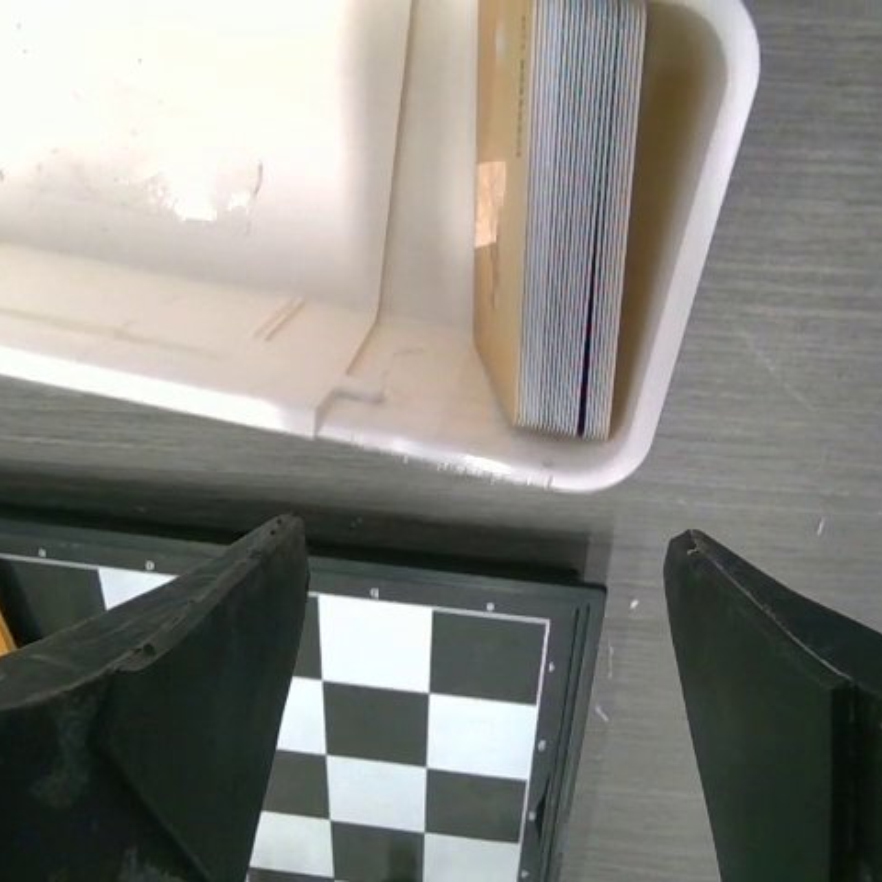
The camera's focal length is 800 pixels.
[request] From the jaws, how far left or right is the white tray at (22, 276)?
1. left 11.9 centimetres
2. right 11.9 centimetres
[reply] 1. left 11.9 centimetres
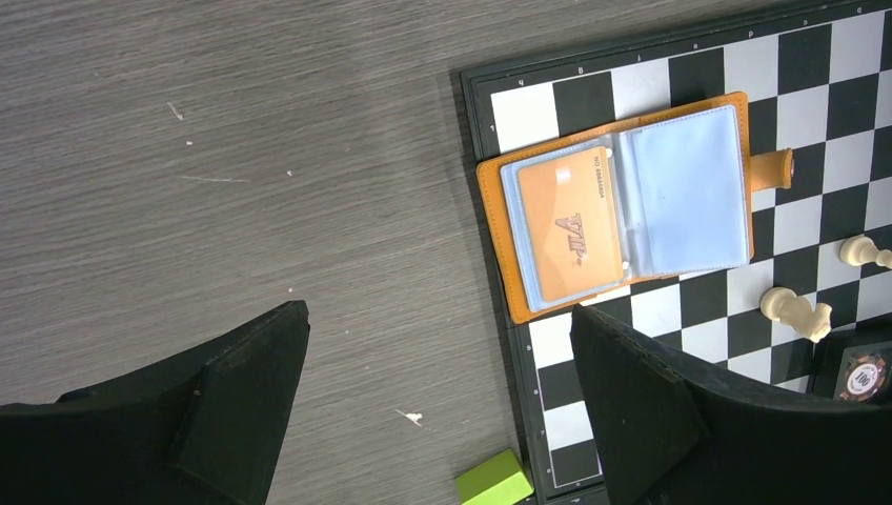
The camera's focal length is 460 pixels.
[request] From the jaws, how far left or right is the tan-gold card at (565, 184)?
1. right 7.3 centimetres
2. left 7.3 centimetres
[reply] 1. right 7.3 centimetres
